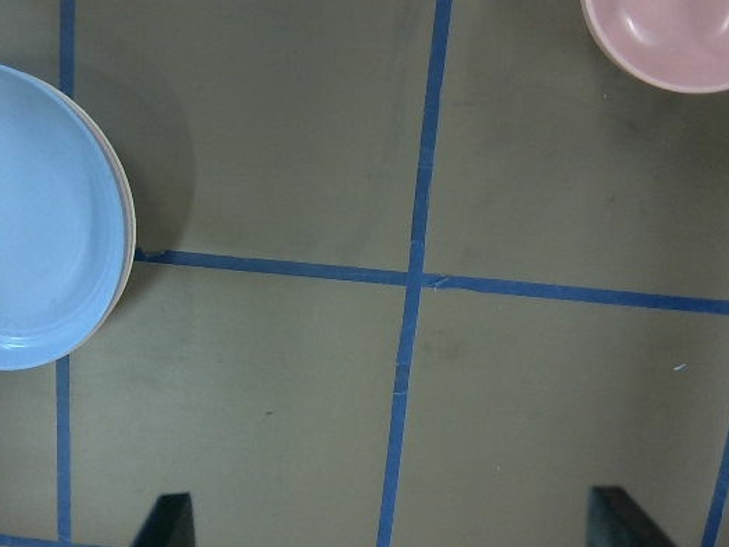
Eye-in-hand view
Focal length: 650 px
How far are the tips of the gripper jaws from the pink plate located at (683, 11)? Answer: 37.7 centimeters.
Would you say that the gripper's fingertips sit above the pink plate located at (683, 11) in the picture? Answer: No.
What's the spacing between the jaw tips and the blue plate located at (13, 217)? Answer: 38.4 centimeters.
